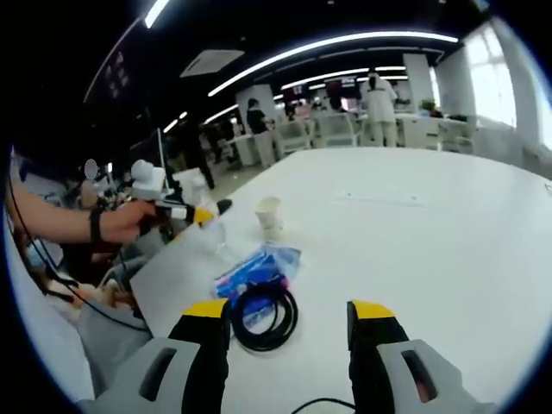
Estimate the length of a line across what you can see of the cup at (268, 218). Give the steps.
Actual size ≈ 4.8 cm
Edges: (258, 219), (280, 217)
Apparent size = sqrt((280 - 258)^2 + (219 - 217)^2) = 22 px
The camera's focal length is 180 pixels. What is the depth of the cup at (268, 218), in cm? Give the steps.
Depth = focal length * actual size / apparent size = 180 * 4.8 / 22 = 39.3 cm
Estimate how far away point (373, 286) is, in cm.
25.4
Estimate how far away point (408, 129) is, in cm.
214.0
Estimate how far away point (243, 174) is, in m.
3.732
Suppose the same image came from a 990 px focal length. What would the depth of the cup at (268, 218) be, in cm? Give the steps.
Depth = focal length * actual size / apparent size = 990 * 4.8 / 22 = 216.0 cm
